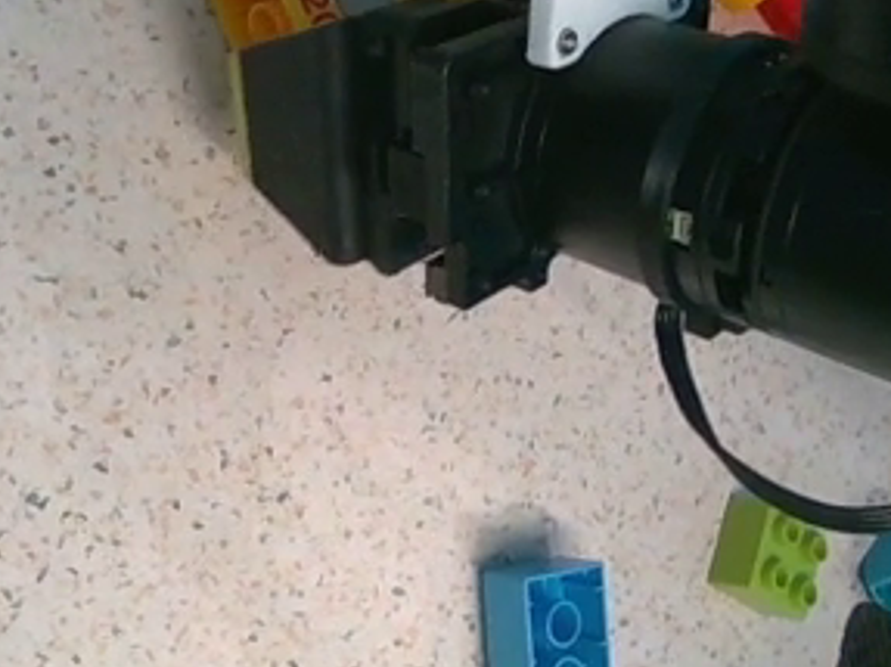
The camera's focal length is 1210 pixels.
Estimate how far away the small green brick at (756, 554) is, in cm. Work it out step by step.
True size: about 3.5 cm
Edge pixels: (722, 538), (814, 583)
Size in pixels = sqrt((814 - 722)^2 + (583 - 538)^2) = 102 px
Distance from the camera = focal length * true size / size in pixels = 1210 * 3.5 / 102 = 41.5 cm
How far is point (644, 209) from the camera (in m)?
0.239
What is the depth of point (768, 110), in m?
0.225
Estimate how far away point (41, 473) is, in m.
0.292
